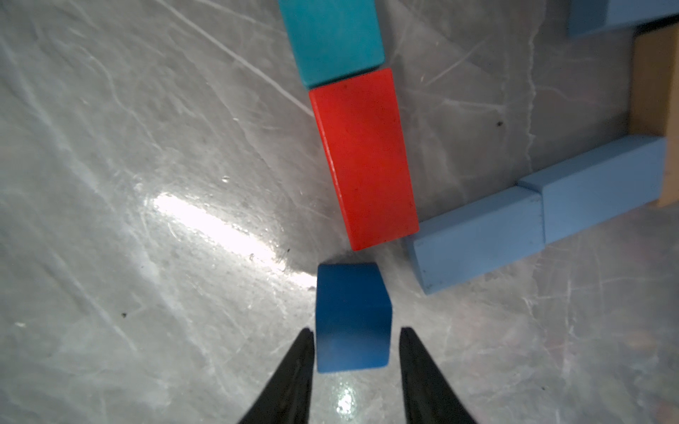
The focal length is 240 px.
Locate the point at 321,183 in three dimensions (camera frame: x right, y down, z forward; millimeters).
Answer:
(-10, -10, 104)

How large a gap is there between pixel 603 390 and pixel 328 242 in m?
0.236

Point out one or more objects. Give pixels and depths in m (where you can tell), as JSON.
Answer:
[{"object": "tan block", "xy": [651, 80]}, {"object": "teal block", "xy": [332, 36], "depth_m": 0.076}]

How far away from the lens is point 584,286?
0.470 ft

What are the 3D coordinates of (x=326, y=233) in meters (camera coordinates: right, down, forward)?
(-0.008, 0.011, 0.112)

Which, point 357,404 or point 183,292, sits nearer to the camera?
point 183,292

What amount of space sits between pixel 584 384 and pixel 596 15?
21.8cm

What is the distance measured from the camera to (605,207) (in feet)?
0.363

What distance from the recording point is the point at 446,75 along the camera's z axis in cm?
9.8

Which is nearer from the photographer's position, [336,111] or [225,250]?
[336,111]

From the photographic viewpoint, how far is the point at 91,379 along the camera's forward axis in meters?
0.117

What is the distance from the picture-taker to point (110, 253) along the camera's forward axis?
0.101 m

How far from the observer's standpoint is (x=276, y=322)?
4.80 inches

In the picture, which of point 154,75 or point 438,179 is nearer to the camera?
point 154,75

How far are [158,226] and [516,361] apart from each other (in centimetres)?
21.6

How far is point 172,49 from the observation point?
0.275ft

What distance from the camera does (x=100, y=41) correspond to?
0.081m

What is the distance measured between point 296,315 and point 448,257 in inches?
3.12
